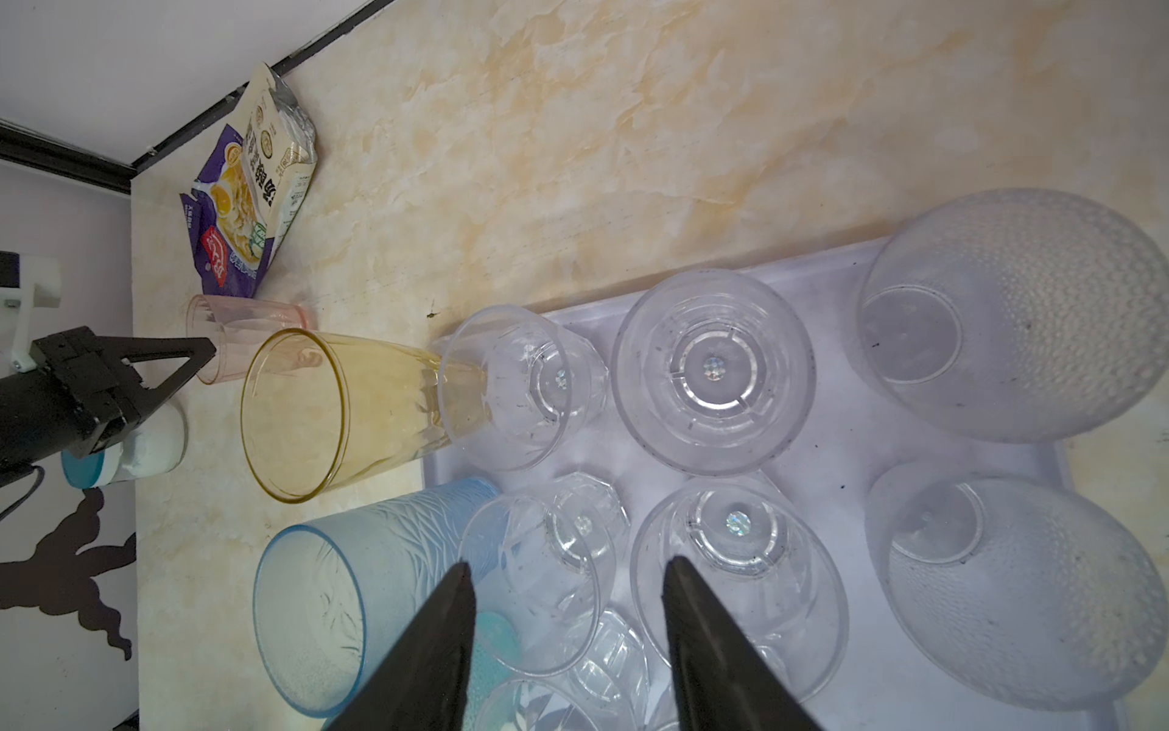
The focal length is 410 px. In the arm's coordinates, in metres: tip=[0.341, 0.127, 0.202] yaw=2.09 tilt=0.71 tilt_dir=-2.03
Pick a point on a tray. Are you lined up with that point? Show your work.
Tray: pixel (891, 691)
Spot straight below the gripper: (688, 459)
Gap right in the picture: about 0.099 m
Gap up in the picture: about -0.106 m
Picture right, in the arm's axes = (cos(yaw), sin(yaw)) = (cos(2.09), sin(2.09)) = (-0.496, 0.868)
Picture up, in the arm's axes = (-sin(yaw), cos(yaw)) = (-0.868, -0.496)
Move = gap right * picture right + gap up * picture up = 0.099 * (-0.496, 0.868) + (-0.106) * (-0.868, -0.496) = (0.043, 0.139) m
New position = tip + move = (0.341, 0.127) + (0.043, 0.139) = (0.384, 0.266) m
Length of the move = sqrt(0.043^2 + 0.139^2) = 0.145 m
Lined up (within 0.02 m)? 0.145 >= 0.02, so no
